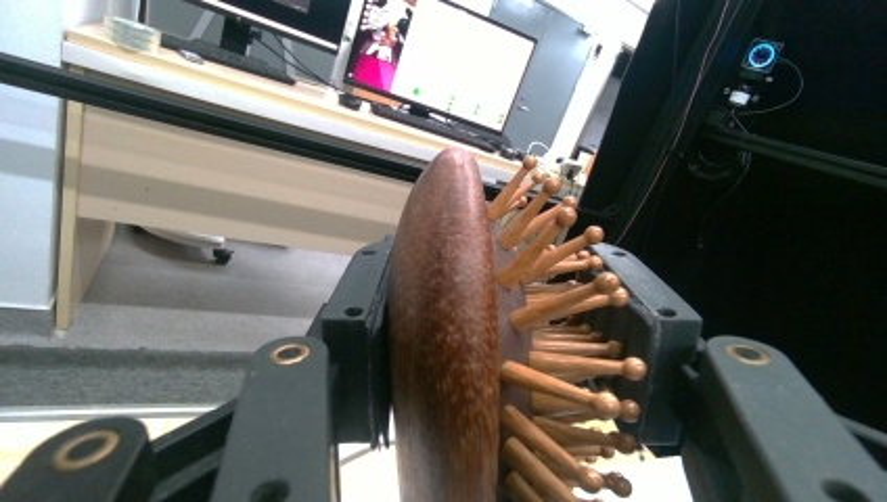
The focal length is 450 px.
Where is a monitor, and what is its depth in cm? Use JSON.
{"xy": [436, 57], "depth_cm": 153.3}
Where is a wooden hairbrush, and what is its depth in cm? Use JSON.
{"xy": [490, 358], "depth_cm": 7.1}
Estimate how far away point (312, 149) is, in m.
0.89
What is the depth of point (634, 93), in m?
1.18
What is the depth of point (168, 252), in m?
1.64
